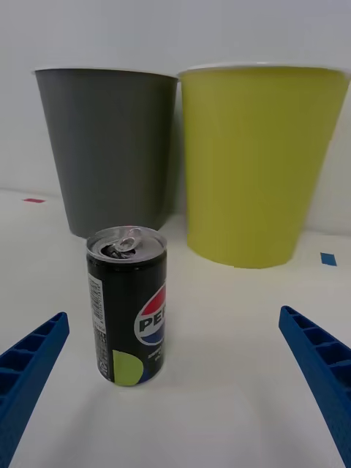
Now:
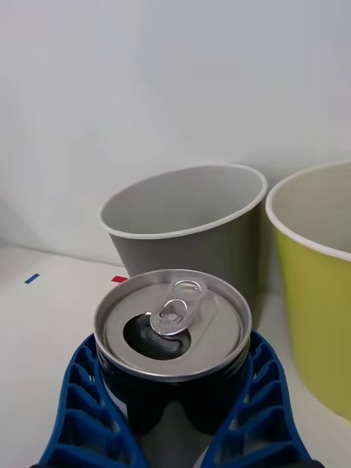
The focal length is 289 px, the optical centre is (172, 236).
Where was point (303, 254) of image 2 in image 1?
[198, 81]
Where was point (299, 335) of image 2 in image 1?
[192, 190]
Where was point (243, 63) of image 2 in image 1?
out of view
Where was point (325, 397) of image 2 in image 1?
[208, 249]
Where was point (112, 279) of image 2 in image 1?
[25, 200]
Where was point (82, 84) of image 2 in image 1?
out of view
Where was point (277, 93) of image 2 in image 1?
[195, 24]
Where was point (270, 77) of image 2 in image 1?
[192, 10]
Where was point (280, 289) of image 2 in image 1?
[183, 210]
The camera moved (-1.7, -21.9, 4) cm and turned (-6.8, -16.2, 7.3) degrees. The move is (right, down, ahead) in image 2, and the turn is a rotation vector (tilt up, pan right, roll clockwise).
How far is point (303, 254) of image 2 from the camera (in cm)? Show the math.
In image 1: (198, 81)
Lens distortion: small
Without the rotation = (198, 81) rotated by (6.8, 16.2, -7.3) degrees = (264, 14)
Parallax in y = 14 - 254 = -240 px
Pixels from centre = 14 - 236 = -222 px
Depth = (focal length × move down - pixels from centre × move ahead) / parallax = (289 × (-21.9) - (-222) × 4) / (-240) = (-6329.1 - (-888)) / (-240) = -5441.1 / (-240) = 22.7 cm
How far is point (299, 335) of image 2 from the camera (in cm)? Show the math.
In image 1: (192, 190)
Lens distortion: small
Without the rotation = (192, 190) rotated by (6.8, 16.2, -7.3) degrees = (271, 142)
Parallax in y = 142 - 335 = -193 px
Pixels from centre = 142 - 236 = -94 px
Depth = (focal length × move down - pixels from centre × move ahead) / parallax = (289 × (-21.9) - (-94) × 4) / (-193) = (-6329.1 - (-376)) / (-193) = -5953.1 / (-193) = 30.8 cm
